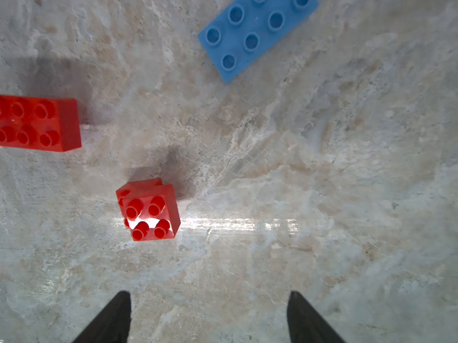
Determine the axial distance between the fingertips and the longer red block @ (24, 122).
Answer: 8.0 centimetres
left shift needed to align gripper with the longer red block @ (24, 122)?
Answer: yes
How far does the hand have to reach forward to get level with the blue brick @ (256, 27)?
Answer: 8.8 centimetres
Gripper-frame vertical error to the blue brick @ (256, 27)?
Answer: 10.4 centimetres up
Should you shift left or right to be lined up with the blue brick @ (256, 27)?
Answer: right
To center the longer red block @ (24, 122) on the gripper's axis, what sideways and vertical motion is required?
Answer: 12.5 centimetres to the left and 5.5 centimetres up
